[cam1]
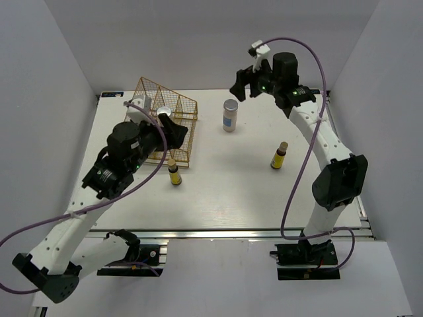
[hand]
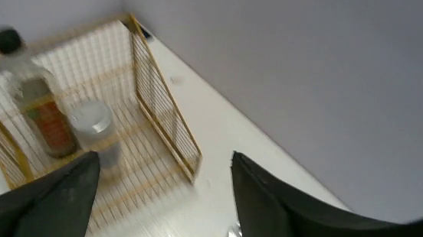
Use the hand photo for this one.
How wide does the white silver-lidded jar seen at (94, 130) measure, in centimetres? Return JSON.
{"result_cm": 5.6}

